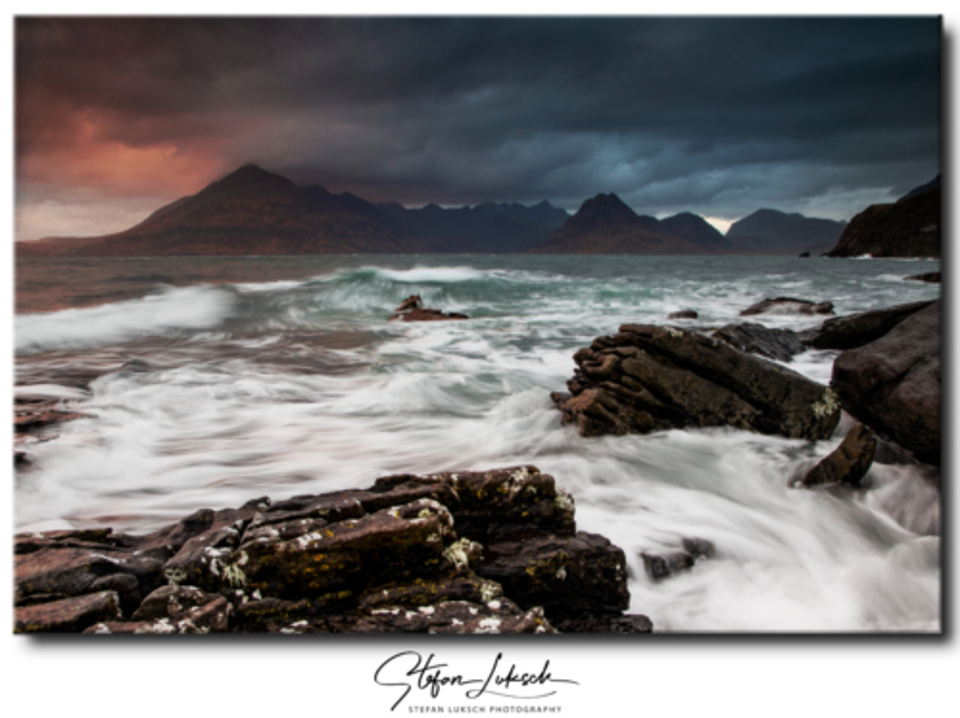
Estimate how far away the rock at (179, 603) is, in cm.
226.2
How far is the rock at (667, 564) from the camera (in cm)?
296.1
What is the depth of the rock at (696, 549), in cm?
314.3
